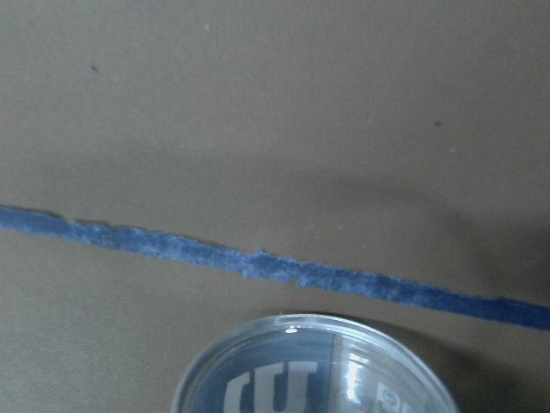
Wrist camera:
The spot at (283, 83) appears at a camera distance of 4.8 inches.
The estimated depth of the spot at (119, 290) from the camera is 5.9 inches.
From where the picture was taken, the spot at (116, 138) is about 5.2 inches away.
